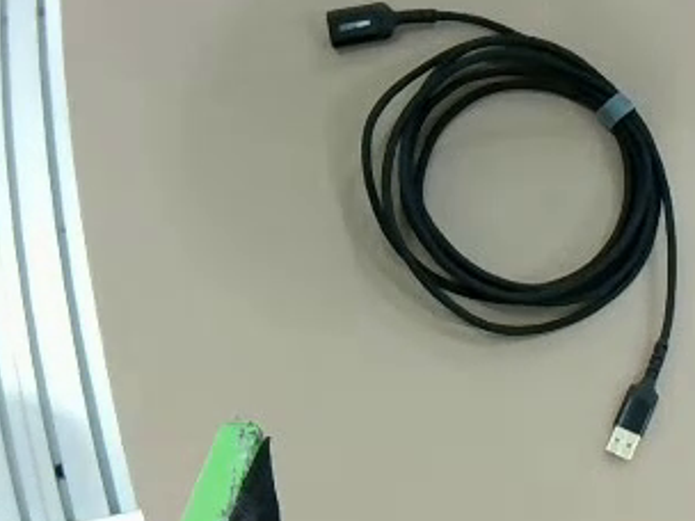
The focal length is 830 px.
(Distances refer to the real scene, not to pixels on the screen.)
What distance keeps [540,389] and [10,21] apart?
455mm

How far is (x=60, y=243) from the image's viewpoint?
526 millimetres

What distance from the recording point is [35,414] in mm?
499

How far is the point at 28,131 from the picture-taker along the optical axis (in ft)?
1.78

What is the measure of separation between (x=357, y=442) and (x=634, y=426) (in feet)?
0.41

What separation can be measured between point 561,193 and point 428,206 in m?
0.07

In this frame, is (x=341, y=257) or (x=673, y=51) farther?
(x=673, y=51)

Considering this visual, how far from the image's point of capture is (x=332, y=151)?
1.282ft

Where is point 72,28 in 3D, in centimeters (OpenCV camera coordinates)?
(-14.4, -11.7, 40.2)

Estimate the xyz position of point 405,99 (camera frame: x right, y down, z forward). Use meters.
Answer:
(0.027, -0.078, 0.397)

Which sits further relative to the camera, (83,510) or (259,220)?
(83,510)

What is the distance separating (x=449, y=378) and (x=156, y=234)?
14.8 centimetres

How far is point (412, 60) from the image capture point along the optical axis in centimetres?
40.4

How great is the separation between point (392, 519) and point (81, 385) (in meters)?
0.24

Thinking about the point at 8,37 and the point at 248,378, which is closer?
the point at 248,378

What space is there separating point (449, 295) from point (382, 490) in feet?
0.30

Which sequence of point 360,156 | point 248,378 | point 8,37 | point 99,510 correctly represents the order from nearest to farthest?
point 248,378 → point 360,156 → point 99,510 → point 8,37

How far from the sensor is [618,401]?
36.6 centimetres

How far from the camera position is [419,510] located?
351mm

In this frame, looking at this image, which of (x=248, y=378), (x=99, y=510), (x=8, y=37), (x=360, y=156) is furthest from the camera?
(x=8, y=37)

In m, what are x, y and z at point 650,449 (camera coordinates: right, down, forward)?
(0.138, 0.089, 0.362)

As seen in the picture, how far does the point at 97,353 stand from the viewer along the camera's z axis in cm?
50.8

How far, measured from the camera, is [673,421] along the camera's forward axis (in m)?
0.36
